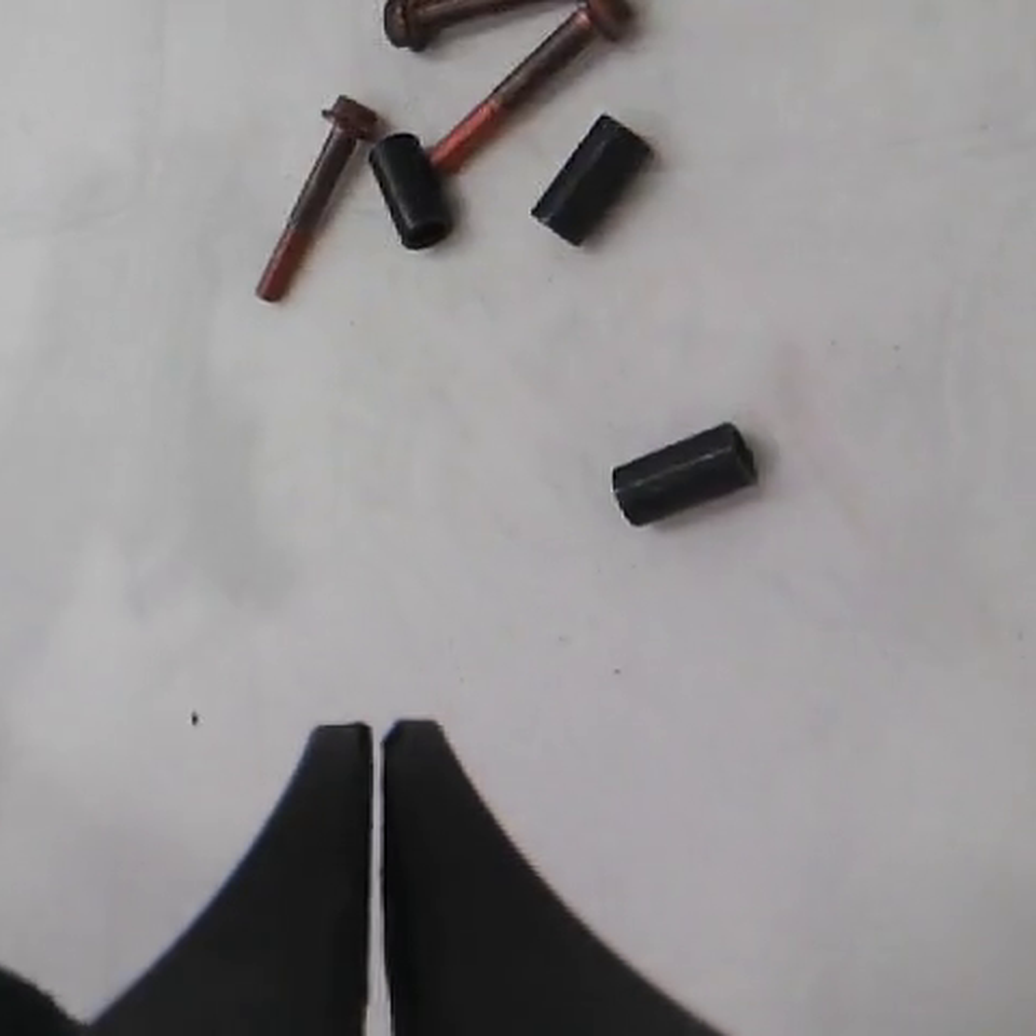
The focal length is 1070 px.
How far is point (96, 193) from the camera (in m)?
0.43
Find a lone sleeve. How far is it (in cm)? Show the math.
Position in the image: (683, 475)
Opposite edges: (618, 502), (750, 449)
Apparent size = sqrt((750 - 618)**2 + (502 - 449)**2) = 142 px
True size ~ 3.6 cm
Distance = focal length * true size / apparent size = 1070 * 3.6 / 142 = 27.1 cm
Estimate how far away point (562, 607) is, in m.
0.31
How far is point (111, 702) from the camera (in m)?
0.41
